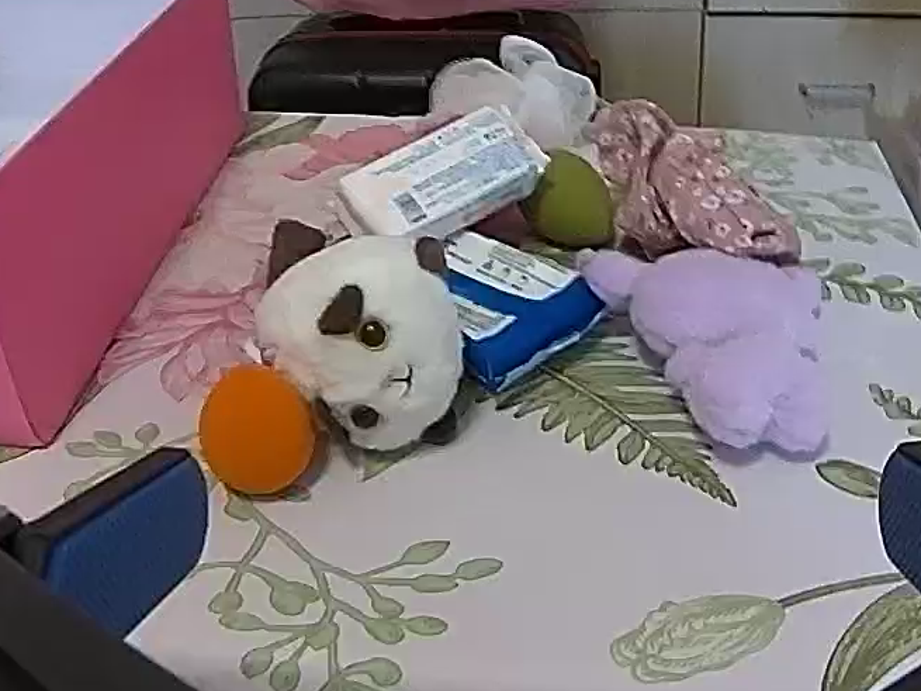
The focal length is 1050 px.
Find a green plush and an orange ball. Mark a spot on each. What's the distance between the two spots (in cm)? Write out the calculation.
Green plush: pixel (574, 194), depth ≈ 47.6 cm
Orange ball: pixel (260, 429), depth ≈ 33.6 cm
Offset across the image ≈ 13.5 cm
Depth offset = 47.6 − 33.6 = 14.0 cm
Total distance = √(offset across the image² + depth offset²) = √(13.5² + 14.0²) = 19.4 cm
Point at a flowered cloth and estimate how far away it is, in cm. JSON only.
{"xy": [693, 180], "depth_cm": 42.8}
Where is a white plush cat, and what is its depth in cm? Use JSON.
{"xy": [370, 335], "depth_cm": 33.8}
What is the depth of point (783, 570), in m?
0.319
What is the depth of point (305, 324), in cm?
34.4
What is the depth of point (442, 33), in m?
1.099
